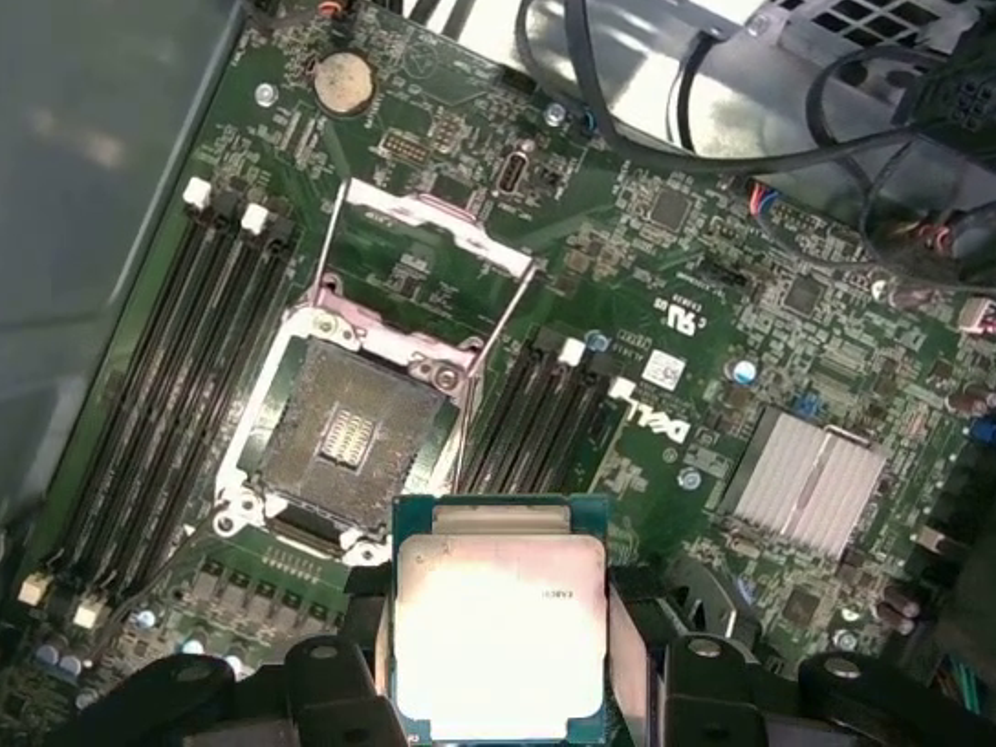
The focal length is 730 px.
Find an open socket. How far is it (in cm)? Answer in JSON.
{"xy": [343, 438], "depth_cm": 26.1}
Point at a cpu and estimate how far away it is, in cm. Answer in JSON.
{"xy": [498, 627], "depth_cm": 14.3}
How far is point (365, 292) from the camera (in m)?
0.26
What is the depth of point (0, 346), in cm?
19.4
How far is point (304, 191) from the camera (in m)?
0.26
